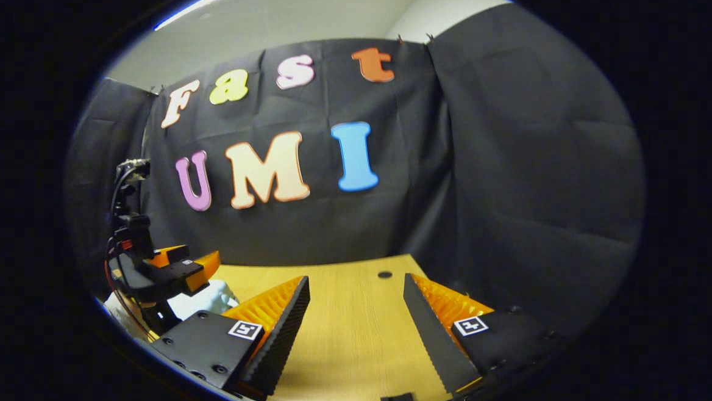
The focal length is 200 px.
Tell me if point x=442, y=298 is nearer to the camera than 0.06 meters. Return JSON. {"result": false}
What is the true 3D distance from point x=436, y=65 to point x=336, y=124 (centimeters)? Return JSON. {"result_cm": 71.9}
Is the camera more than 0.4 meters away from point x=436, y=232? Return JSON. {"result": true}
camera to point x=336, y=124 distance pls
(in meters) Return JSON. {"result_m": 0.828}
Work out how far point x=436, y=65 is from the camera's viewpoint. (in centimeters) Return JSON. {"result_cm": 77.1}
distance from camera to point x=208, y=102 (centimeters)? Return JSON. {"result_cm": 75.4}
